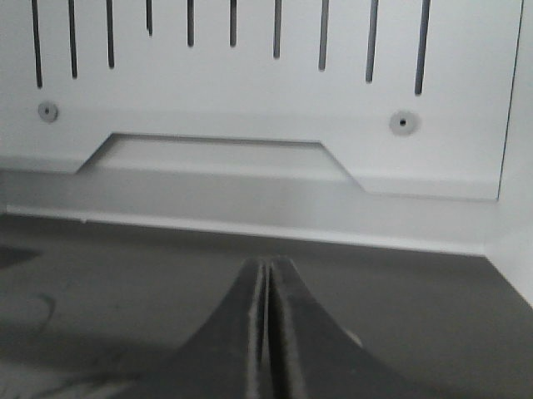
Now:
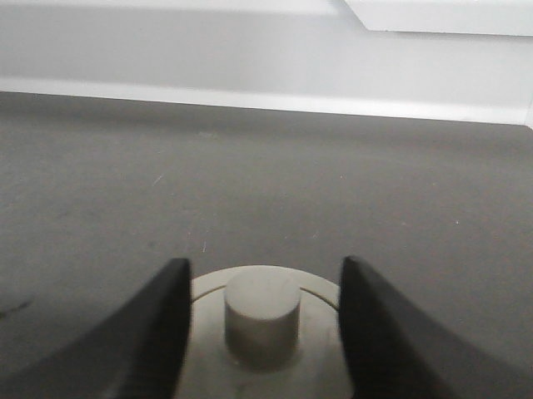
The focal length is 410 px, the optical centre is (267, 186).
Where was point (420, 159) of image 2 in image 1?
[403, 280]
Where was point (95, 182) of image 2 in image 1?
[200, 291]
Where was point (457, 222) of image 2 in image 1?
[420, 321]
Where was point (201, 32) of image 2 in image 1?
[256, 189]
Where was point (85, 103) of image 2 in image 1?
[173, 235]
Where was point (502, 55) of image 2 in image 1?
[458, 209]
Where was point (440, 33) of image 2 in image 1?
[415, 195]
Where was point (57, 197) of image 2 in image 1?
[182, 300]
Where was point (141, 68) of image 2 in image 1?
[212, 211]
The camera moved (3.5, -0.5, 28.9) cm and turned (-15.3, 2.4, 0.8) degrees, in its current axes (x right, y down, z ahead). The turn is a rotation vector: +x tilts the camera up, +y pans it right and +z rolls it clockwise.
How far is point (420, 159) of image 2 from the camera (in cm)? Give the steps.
Same point in image 1: (403, 280)
Lens distortion: small
Corrected for the turn = (403, 280) rotated by (15.3, -2.4, -0.8) degrees = (382, 167)
Parallax in x = 382 − 420 = -38 px
Pixels from centre = 382 − 267 = 115 px
Depth = (focal length × move right − pixels from centre × move ahead) / parallax = (410 × 3.5 − 115 × 28.9) / (-38) = (1435 − 3323.5) / (-38) = -1888.5 / (-38) = 49.7 cm
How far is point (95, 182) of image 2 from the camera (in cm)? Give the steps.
Same point in image 1: (200, 291)
Lens distortion: small
Corrected for the turn = (200, 291) rotated by (15.3, -2.4, -0.8) degrees = (185, 181)
Parallax in x = 185 − 95 = 90 px
Pixels from centre = 185 − 267 = -82 px
Depth = (focal length × move right − pixels from centre × move ahead) / parallax = (410 × 3.5 − (-82) × 28.9) / 90 = (1435 − (-2369.8)) / 90 = 3804.8 / 90 = 42.3 cm
